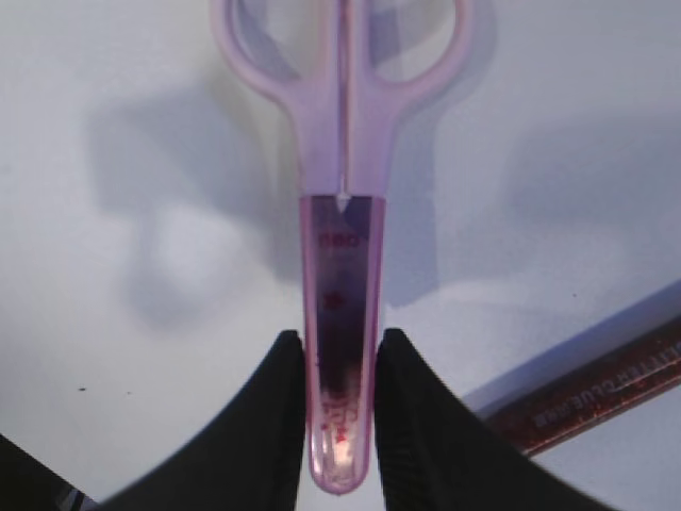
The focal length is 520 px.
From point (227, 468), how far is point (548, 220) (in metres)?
0.10

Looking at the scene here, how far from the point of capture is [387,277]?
5.58 inches

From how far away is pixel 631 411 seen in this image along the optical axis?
0.16 meters

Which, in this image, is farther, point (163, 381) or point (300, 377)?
point (163, 381)

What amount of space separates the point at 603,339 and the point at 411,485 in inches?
3.86

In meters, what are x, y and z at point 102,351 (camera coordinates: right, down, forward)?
(-0.069, 0.034, 0.151)

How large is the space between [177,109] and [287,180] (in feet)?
0.10

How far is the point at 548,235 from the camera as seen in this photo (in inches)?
5.40

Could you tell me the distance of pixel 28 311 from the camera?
0.15 meters

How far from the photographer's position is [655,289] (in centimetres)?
14.4

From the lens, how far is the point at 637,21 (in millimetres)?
116

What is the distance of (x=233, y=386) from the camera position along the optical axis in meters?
0.16

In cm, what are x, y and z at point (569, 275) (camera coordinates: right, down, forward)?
(6.1, 1.1, 14.2)

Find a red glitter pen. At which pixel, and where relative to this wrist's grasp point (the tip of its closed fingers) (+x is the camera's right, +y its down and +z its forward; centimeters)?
(596, 389), offset (7.2, 1.7, 2.5)

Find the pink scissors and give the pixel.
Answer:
(341, 267)

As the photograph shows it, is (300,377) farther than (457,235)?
No

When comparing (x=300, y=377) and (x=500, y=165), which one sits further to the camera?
(x=500, y=165)

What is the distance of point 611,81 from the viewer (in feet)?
0.40

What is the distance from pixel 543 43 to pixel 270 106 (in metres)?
0.06
